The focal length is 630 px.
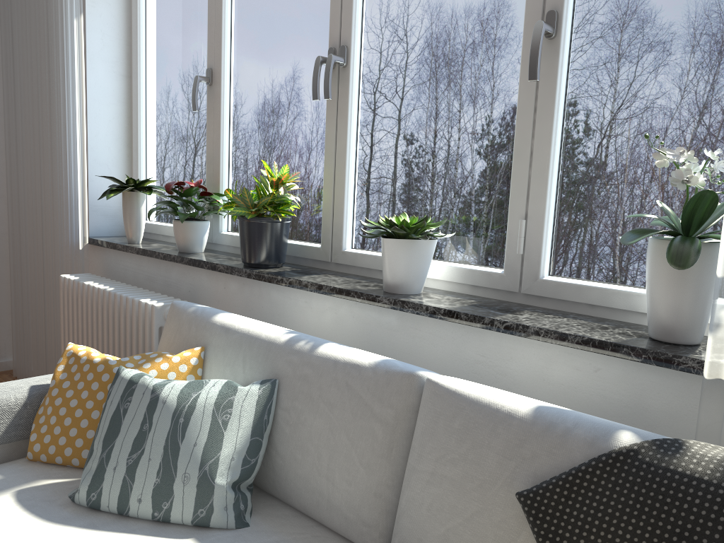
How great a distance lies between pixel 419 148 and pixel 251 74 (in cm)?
94

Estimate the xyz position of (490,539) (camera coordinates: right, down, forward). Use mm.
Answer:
(231, 463, 1130)

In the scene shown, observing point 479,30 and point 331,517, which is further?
point 479,30

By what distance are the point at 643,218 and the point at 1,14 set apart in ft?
11.8

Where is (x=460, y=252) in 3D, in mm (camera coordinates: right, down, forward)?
(303, -91, 1926)

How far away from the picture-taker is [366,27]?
2119 mm

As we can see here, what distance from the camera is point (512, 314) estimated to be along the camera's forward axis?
62.5 inches

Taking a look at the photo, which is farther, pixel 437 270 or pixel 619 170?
pixel 437 270

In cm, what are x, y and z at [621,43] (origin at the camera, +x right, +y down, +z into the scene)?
(64, -59, 155)

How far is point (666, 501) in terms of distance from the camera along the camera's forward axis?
0.96 metres

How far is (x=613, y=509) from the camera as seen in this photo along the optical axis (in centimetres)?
100

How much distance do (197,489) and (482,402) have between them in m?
0.67

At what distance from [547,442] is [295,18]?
6.13ft

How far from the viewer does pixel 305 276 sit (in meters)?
2.09

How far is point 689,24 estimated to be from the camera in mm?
1448

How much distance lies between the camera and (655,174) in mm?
1522

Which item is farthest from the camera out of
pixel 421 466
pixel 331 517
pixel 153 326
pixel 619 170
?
pixel 153 326

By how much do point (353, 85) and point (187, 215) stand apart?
850 millimetres

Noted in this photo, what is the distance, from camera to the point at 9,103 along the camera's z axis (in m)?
3.53

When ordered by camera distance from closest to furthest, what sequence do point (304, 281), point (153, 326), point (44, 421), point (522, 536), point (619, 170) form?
1. point (522, 536)
2. point (619, 170)
3. point (44, 421)
4. point (304, 281)
5. point (153, 326)

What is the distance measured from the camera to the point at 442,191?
1.96 m

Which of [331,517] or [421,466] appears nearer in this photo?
[421,466]

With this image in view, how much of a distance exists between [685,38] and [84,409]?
69.7 inches
